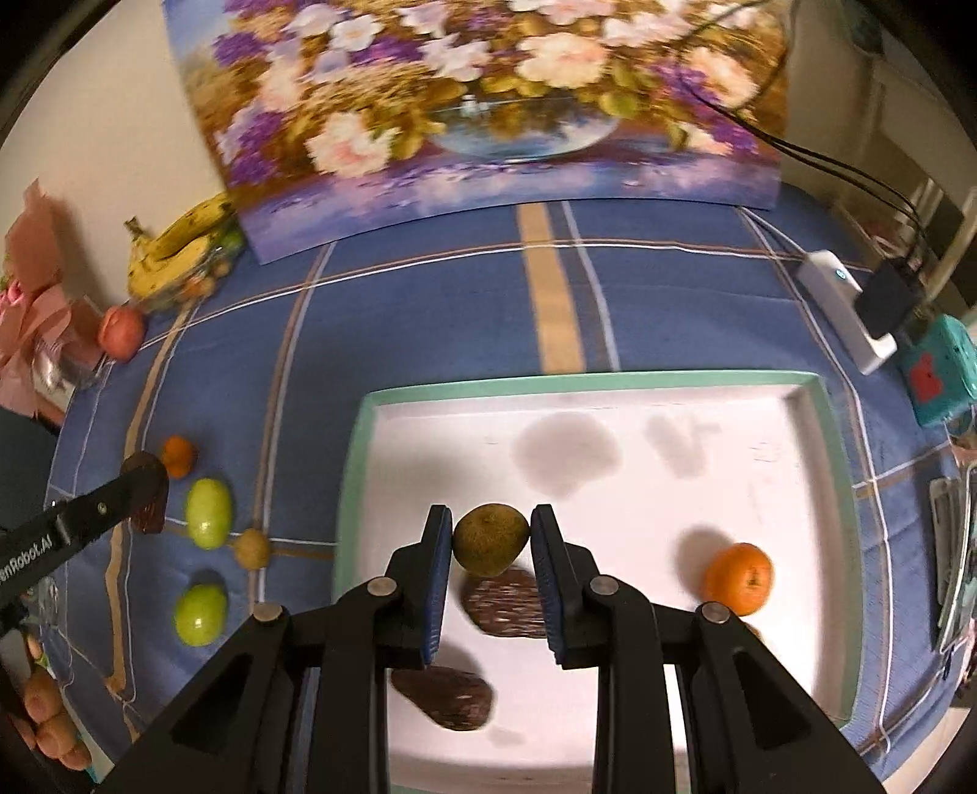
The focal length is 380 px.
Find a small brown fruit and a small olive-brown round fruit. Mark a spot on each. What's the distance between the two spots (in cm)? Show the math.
Small brown fruit: pixel (252, 548), depth ≈ 19.1 cm
Small olive-brown round fruit: pixel (490, 538), depth ≈ 11.3 cm
Gap across the image ≈ 15.4 cm
Depth gap = 19.1 − 11.3 = 7.8 cm
Total distance = √(gap across the image² + depth gap²) = √(15.4² + 7.8²) = 17.3 cm
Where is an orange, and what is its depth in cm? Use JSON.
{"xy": [737, 579], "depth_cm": 13.5}
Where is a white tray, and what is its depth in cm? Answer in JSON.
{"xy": [611, 385], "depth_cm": 19.9}
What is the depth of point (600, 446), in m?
0.20
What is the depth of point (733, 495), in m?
0.18
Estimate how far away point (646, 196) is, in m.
0.30
